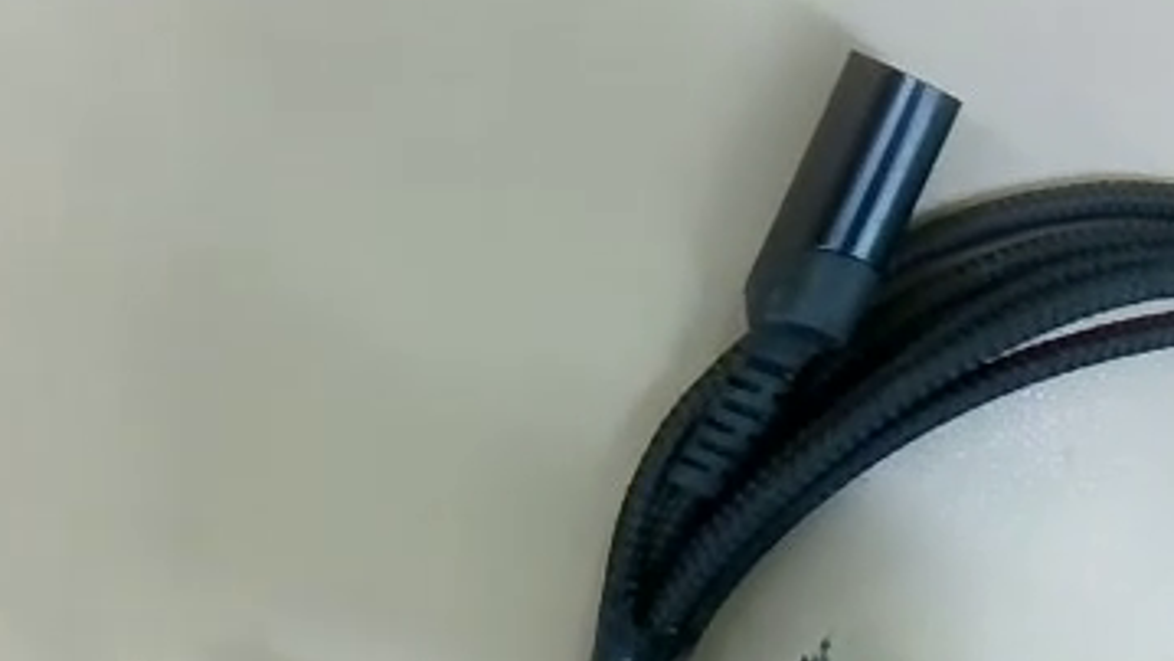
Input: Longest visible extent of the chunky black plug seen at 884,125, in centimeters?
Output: My estimate is 3.0 cm.
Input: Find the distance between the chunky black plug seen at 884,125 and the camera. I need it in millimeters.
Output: 120 mm or so.
